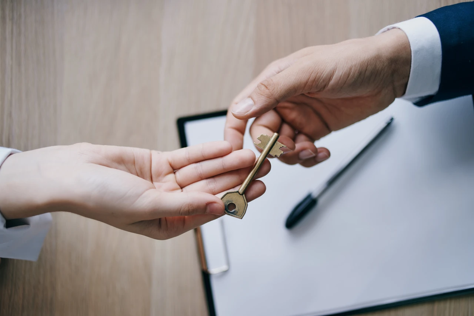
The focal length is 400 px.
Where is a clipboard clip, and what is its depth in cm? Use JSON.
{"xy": [203, 252], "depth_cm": 37.9}
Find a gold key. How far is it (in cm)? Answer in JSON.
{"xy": [238, 196], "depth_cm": 30.6}
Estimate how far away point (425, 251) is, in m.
0.382
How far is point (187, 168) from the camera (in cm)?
33.4
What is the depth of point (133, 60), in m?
0.411
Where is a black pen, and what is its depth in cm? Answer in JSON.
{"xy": [343, 168], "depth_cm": 39.0}
